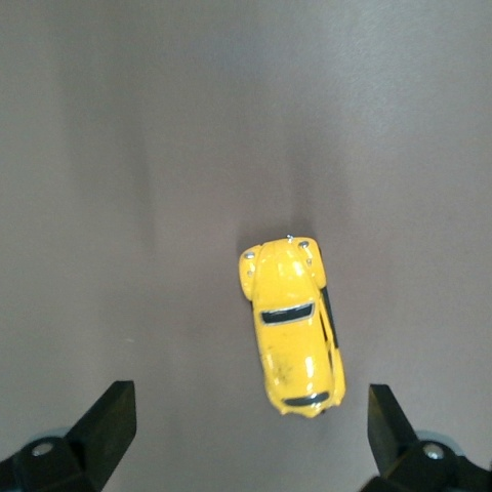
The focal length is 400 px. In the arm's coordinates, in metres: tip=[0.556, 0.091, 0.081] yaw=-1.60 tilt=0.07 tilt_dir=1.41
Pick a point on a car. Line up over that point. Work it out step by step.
Car: at (293, 324)
Where the gripper would land: (266, 350)
Error right in the picture ~ 0.015 m
Error up in the picture ~ 0.014 m
Picture right, in the arm's axes = (cos(yaw), sin(yaw)) = (cos(-1.60), sin(-1.60)) = (-0.029, -1.000)
Picture up, in the arm's axes = (-sin(yaw), cos(yaw)) = (1.000, -0.029)
Move = error right * picture right + error up * picture up = 0.015 * (-0.029, -1.000) + 0.014 * (1.000, -0.029) = (0.014, -0.015) m
New position = tip + move = (0.556, 0.091) + (0.014, -0.015) = (0.570, 0.076) m
Length of the move = sqrt(0.014**2 + (-0.015)**2) = 0.021 m
Lined up before the move (within 0.02 m)? 0.021 >= 0.02, so no
